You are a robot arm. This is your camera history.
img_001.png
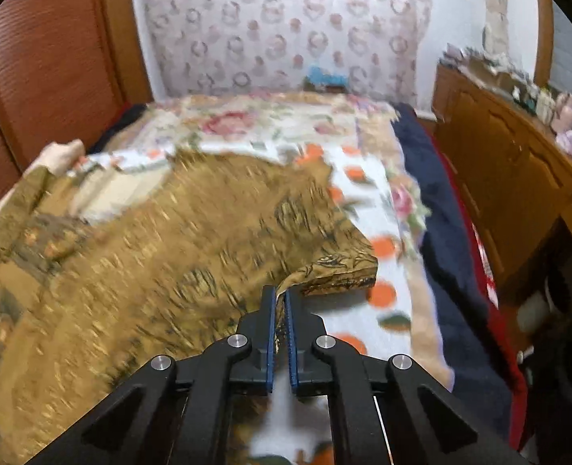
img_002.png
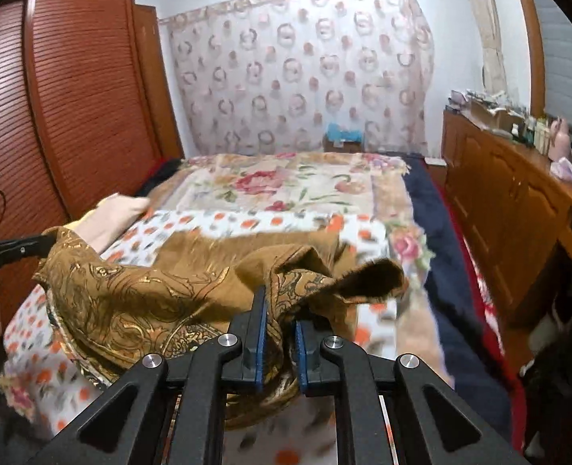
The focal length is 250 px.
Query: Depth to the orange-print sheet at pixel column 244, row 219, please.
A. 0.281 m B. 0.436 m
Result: B
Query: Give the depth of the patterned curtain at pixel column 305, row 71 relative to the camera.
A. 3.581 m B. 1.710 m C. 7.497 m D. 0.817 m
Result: B
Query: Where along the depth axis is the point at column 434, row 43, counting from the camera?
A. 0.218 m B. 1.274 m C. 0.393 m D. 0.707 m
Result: B
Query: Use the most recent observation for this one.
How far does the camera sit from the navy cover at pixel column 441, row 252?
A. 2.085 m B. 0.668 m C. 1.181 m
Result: B
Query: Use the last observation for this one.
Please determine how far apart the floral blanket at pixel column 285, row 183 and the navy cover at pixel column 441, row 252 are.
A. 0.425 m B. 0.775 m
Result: B
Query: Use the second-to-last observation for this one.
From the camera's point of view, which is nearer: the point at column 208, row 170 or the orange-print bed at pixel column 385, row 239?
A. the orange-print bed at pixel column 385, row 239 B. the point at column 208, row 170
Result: A
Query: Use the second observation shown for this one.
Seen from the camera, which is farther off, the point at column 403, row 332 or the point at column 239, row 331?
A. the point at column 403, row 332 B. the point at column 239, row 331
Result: A
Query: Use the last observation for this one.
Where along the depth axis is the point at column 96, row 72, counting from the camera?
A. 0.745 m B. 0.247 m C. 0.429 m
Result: A
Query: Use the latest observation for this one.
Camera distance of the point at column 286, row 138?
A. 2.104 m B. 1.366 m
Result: A
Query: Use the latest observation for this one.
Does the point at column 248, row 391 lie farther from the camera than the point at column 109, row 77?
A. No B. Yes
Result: A
